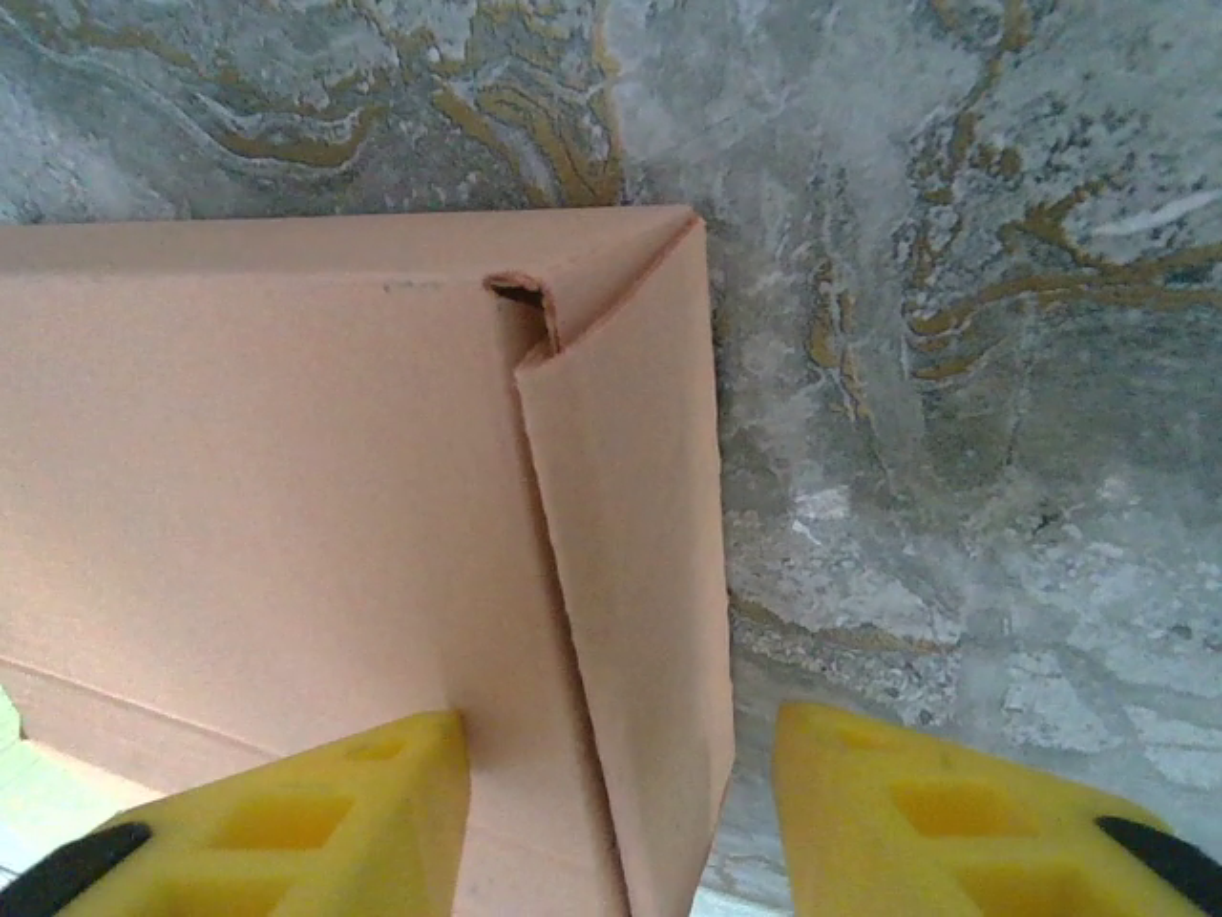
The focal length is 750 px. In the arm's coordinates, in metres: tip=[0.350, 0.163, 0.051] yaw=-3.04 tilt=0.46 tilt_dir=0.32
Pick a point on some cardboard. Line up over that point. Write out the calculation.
Cardboard: at (346, 476)
Where the gripper would land: (622, 741)
Error right in the picture ≈ -0.028 m
Error up in the picture ≈ 0.036 m
Picture right, in the arm's axes = (cos(yaw), sin(yaw)) = (cos(-3.04), sin(-3.04)) = (-0.995, -0.101)
Picture up, in the arm's axes = (-sin(yaw), cos(yaw)) = (0.101, -0.995)
Move = error right × picture right + error up × picture up = -0.028 × (-0.995, -0.101) + 0.036 × (0.101, -0.995) = (0.031, -0.033) m
Target = tip + move = (0.350, 0.163) + (0.031, -0.033) = (0.381, 0.130) m
Length of the move = √(0.031² + (-0.033)²) = 0.045 m
Lined up before moving (within 0.02 m)? 0.045 ≥ 0.02, so no
